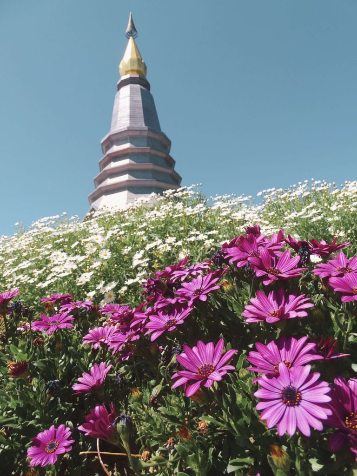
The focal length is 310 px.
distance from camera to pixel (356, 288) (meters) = 0.331
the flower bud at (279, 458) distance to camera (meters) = 0.246
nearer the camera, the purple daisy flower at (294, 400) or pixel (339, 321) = purple daisy flower at (294, 400)
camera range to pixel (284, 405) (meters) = 0.258
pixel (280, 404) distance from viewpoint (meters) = 0.259
